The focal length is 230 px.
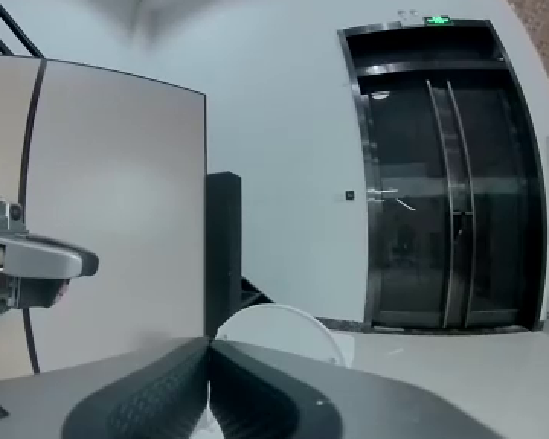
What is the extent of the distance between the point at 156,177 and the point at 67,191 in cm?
42.1

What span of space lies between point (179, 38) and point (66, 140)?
146.32 inches

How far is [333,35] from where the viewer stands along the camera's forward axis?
2408mm

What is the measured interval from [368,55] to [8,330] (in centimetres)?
370.5

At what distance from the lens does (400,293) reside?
2.287 metres

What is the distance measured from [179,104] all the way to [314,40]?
2296 millimetres

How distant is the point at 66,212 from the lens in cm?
69.0

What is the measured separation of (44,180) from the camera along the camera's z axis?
62.3cm

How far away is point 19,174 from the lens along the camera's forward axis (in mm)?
539

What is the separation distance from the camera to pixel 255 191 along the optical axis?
8.624 feet

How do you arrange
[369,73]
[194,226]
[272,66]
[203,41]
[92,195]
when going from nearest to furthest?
[92,195]
[194,226]
[369,73]
[272,66]
[203,41]

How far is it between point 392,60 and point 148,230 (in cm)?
300.2

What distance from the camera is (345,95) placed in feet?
7.803

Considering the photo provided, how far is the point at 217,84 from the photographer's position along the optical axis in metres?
2.838

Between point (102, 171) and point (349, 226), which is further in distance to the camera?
point (349, 226)

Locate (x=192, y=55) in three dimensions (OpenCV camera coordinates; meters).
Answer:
(-1.112, -2.581, 2.989)

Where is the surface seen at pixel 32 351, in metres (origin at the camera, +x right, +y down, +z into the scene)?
(-0.959, 0.570, 0.523)

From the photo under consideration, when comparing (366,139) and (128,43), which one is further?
(128,43)

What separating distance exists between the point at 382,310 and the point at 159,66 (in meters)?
4.749

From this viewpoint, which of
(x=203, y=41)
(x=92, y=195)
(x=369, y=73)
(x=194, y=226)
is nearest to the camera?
(x=92, y=195)

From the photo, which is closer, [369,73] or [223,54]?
[369,73]

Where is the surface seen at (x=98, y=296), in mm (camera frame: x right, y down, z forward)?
(-747, 344, 771)

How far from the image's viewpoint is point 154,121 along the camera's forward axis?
1.006 metres
